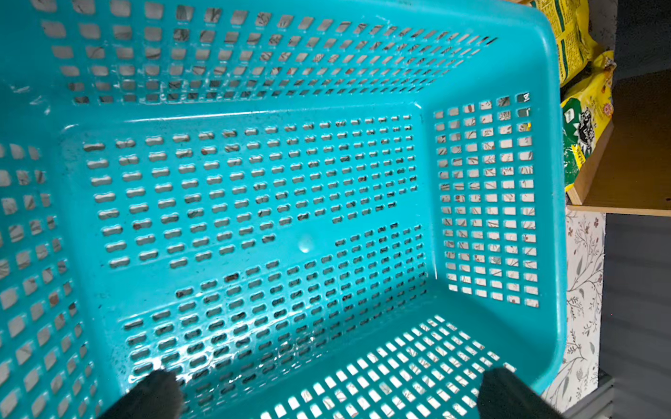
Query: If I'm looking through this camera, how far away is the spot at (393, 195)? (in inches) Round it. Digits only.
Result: 12
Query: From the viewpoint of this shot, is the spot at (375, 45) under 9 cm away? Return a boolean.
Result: false
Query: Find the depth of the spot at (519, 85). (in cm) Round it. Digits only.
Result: 24
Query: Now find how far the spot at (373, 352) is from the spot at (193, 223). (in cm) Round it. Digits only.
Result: 17
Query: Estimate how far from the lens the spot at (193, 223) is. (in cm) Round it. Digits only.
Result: 20
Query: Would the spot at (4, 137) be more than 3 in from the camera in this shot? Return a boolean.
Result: true
